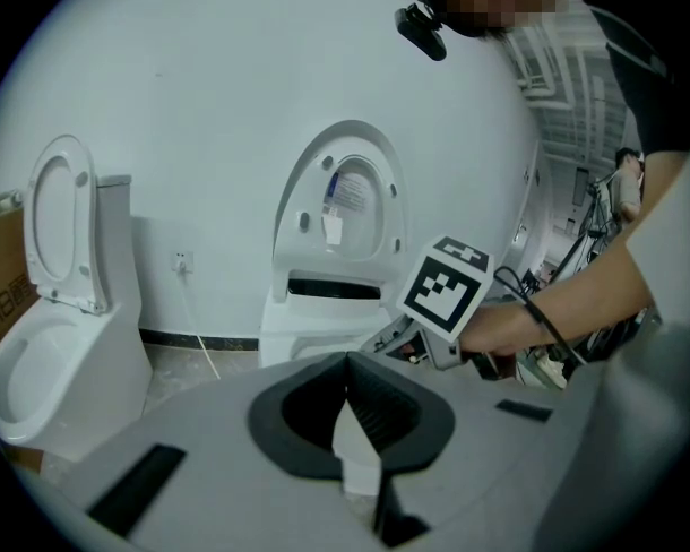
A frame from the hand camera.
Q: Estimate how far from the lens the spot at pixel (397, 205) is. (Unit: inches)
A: approx. 20.0 inches
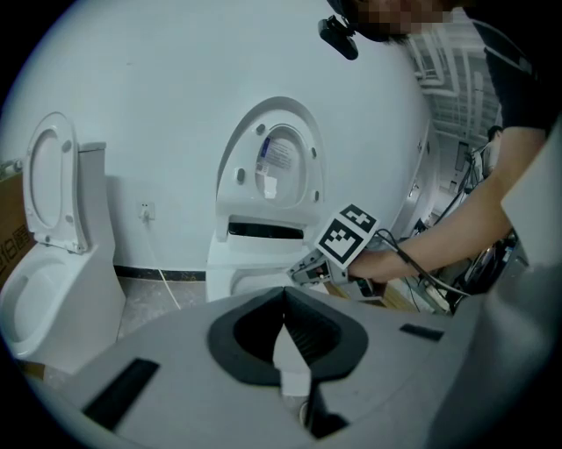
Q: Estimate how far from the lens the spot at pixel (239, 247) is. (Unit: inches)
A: approx. 16.4 inches
